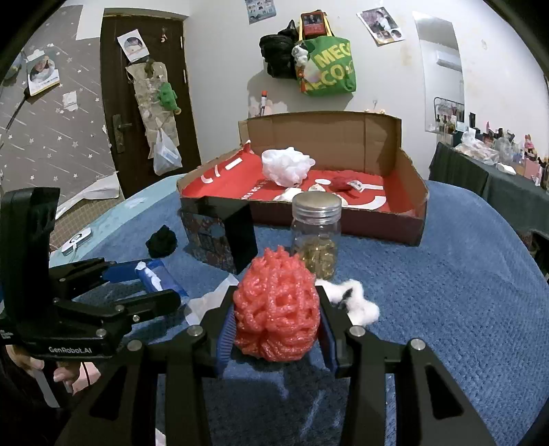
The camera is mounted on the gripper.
<question>If I'm looking through this camera, how far away is pixel (313, 240)?</question>
<answer>16.5 centimeters</answer>
<question>Measure pixel (392, 338) to pixel (255, 72), straight line.</question>
<answer>159.1 centimeters</answer>
<question>Compare the depth of pixel (255, 72) and pixel (392, 338); which is closer to the camera?</question>
<answer>pixel (392, 338)</answer>
<question>How much deeper does pixel (289, 83) sit in the image than pixel (298, 366)?</question>
<answer>97.7 centimeters</answer>
<question>What's the depth to pixel (339, 95)?</question>
<answer>103.6 centimeters</answer>
<question>What distance is pixel (167, 72) from the camera at?</question>
<answer>108.2 centimeters</answer>
